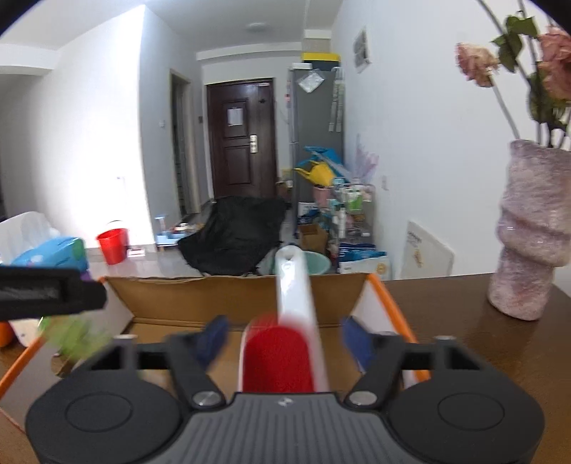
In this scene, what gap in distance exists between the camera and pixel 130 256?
245.8 cm

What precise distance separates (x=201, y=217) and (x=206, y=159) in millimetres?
1297

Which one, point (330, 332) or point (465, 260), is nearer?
point (330, 332)

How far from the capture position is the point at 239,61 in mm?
3483

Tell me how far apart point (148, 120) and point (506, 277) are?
116.02 inches

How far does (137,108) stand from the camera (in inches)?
76.25

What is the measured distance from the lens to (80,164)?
2.078 m

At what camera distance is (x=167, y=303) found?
0.962 feet

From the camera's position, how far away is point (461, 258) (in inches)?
31.97

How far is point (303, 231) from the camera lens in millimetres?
2225

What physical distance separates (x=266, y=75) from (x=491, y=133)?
13.595 ft

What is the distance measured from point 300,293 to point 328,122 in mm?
2710

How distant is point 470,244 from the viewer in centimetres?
75.8

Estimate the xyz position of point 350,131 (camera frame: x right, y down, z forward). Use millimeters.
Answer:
(601, -1195, 2266)

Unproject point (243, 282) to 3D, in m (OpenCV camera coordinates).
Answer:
(-0.046, 0.026, 0.279)

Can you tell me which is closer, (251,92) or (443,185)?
(443,185)

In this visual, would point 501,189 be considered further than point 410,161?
No

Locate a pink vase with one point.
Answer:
[532, 228]
